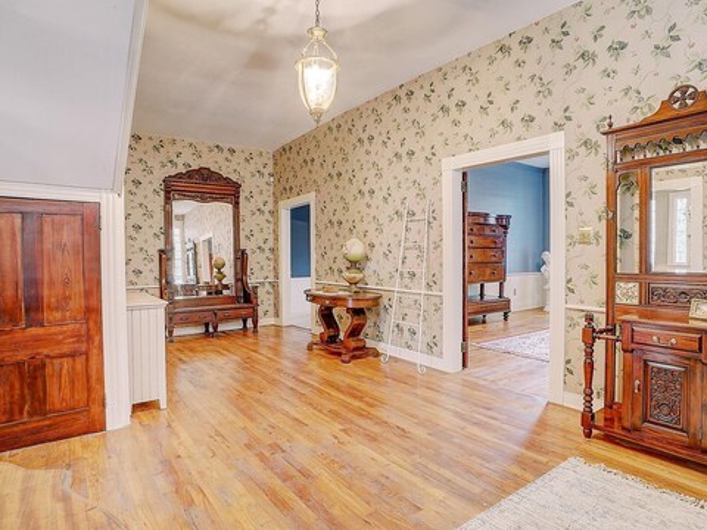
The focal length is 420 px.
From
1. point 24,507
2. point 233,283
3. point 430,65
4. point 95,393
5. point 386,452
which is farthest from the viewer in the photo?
point 233,283

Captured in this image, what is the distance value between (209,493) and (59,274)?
5.69 feet

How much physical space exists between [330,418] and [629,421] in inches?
74.7

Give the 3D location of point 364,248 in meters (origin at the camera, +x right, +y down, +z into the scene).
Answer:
(0.15, -0.20, 5.11)

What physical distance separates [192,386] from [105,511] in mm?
1913

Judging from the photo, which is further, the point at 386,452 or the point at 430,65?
the point at 430,65

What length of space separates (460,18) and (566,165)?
4.57 ft

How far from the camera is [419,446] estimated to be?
254 cm

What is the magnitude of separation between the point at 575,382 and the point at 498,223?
13.3 feet

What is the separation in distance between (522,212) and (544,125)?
5047 millimetres

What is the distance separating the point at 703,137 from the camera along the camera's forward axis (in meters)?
2.36

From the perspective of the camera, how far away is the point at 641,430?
235 cm

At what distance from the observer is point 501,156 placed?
3547 millimetres

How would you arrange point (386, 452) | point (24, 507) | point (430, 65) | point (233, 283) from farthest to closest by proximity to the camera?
point (233, 283)
point (430, 65)
point (386, 452)
point (24, 507)

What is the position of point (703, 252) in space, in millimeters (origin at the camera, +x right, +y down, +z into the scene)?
(2035, -73, 2348)

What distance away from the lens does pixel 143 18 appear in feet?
5.96

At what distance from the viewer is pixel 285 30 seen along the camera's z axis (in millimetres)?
3358

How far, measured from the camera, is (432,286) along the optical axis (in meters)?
4.30

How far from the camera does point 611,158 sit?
2619 mm

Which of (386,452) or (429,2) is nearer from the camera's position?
(386,452)

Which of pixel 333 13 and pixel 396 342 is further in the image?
pixel 396 342

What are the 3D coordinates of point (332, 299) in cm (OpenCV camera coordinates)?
(-23, 39, 477)

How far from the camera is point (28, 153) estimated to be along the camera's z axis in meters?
2.49
